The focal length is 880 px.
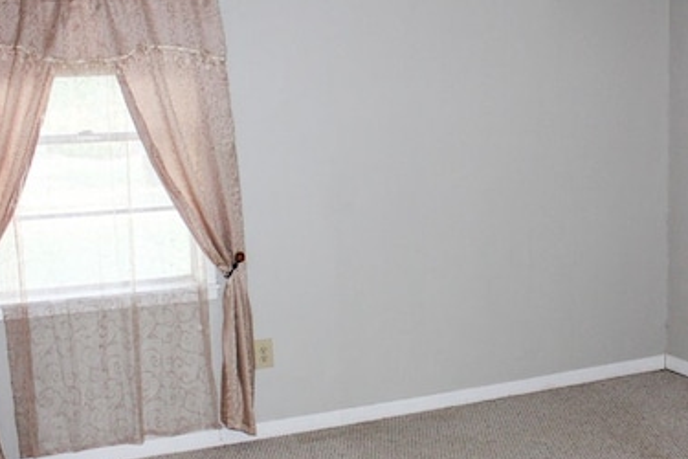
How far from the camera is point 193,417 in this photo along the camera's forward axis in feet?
12.4

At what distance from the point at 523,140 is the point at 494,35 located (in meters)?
0.52

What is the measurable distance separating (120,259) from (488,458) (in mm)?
1705

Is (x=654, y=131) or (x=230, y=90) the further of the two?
(x=654, y=131)

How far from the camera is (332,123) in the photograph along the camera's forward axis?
12.8 feet

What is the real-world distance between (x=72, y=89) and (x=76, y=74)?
61 millimetres

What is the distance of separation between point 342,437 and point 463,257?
1005mm

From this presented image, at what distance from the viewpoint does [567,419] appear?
3.97 metres

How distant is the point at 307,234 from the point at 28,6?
1.43 metres

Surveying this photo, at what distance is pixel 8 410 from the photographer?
3.61m

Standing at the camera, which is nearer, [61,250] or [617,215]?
[61,250]

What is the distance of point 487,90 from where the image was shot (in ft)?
13.5

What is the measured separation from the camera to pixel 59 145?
356cm

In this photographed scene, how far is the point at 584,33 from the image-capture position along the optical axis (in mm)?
4282

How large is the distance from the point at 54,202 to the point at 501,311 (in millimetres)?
2094

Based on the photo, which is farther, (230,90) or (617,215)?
(617,215)

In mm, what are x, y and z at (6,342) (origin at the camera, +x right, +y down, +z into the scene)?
(-1316, 441, 3565)

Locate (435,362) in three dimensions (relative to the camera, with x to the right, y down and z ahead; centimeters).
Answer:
(44, 63, 418)

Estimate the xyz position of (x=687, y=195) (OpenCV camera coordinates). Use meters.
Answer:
(1.76, -0.17, 4.41)

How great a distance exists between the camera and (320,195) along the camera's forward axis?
12.8 feet

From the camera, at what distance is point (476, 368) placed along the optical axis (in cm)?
425
